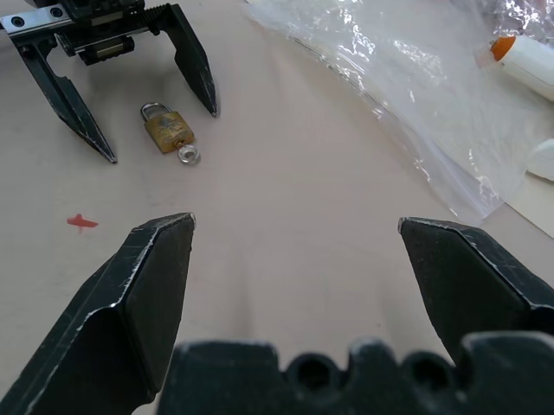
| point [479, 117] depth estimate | 26.6 cm. |
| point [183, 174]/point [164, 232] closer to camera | Point [164, 232]. |
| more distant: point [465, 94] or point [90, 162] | Point [465, 94]. |
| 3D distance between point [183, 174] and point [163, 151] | 2.1 cm. |
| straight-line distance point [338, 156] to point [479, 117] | 12.8 cm. |
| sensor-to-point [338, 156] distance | 23.4 cm. |
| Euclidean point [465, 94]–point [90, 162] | 28.5 cm. |
